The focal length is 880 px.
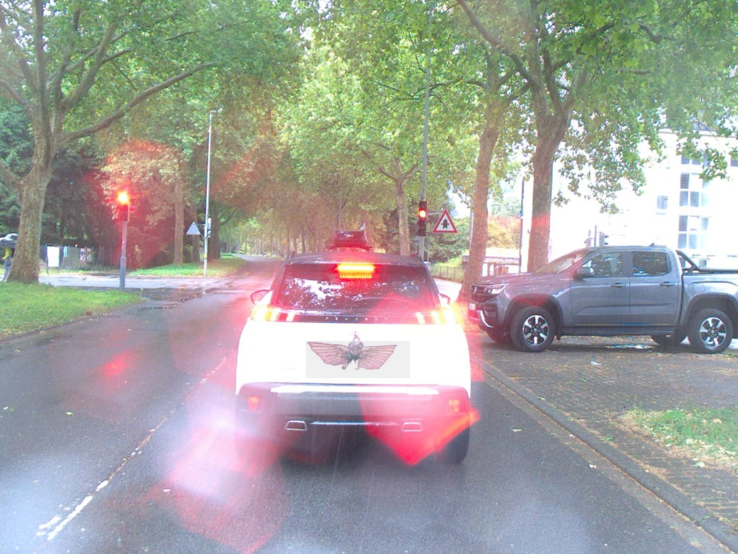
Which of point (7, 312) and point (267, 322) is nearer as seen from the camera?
point (267, 322)

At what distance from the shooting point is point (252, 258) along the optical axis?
627 centimetres

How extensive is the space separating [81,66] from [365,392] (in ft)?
89.2

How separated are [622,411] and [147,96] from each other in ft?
81.9

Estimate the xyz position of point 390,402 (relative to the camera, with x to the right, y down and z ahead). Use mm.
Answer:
(148, 833, 6141)

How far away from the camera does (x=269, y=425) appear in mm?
6162

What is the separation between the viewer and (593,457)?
615 centimetres

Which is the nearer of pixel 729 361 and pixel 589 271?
pixel 729 361

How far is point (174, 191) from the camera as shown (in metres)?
61.1

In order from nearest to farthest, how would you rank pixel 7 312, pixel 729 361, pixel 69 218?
pixel 729 361
pixel 7 312
pixel 69 218

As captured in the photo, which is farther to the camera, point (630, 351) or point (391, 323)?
point (630, 351)

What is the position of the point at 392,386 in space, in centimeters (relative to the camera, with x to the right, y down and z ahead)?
(16, 73, 616)

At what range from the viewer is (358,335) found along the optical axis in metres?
6.14

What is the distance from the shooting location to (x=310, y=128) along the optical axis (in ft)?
155

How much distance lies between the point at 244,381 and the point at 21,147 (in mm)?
56393

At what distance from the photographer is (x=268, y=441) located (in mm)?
6175

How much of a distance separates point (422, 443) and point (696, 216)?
53.6m

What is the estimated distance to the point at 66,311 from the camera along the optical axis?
19058 mm

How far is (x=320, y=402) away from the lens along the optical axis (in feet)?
20.2

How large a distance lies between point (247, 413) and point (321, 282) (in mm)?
1019

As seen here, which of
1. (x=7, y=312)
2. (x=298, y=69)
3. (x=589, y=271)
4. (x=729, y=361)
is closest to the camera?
(x=729, y=361)

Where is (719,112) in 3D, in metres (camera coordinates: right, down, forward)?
(7.79, -3.49, 19.50)

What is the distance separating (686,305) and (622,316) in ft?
3.79
